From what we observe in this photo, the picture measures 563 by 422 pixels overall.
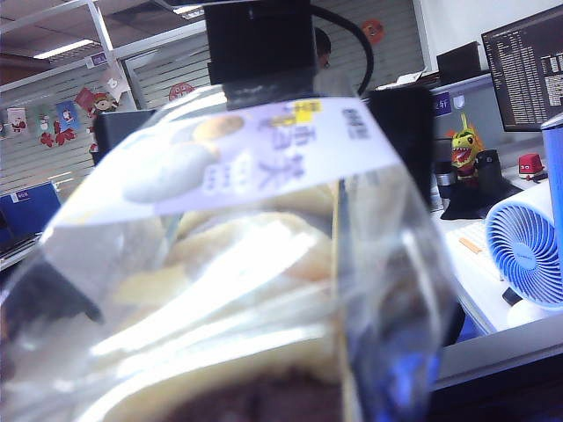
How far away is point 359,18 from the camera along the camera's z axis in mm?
2796

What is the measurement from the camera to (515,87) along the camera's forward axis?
1.262m

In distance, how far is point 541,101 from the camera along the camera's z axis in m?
1.182

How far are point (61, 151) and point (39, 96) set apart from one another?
1.529 ft

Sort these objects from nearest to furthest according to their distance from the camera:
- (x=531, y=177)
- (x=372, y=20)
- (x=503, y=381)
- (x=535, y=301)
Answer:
(x=503, y=381) < (x=535, y=301) < (x=531, y=177) < (x=372, y=20)

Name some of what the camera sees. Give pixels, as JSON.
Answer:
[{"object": "box", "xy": [246, 263]}]

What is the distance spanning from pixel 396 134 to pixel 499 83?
137.3 cm

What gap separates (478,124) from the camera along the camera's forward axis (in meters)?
1.439

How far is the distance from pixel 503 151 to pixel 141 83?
9.161ft

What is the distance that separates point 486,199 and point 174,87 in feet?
8.648

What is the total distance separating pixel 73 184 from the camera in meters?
3.214

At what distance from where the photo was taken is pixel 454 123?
144.9cm

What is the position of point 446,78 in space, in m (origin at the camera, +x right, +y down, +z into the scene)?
(0.815, -0.669, 2.051)

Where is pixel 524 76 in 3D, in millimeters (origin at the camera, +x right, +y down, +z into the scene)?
(720, -402, 1214)

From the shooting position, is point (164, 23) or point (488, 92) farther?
point (164, 23)

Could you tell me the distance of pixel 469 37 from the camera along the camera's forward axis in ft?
6.720

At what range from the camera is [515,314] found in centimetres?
71.5

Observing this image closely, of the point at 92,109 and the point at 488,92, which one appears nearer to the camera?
the point at 488,92
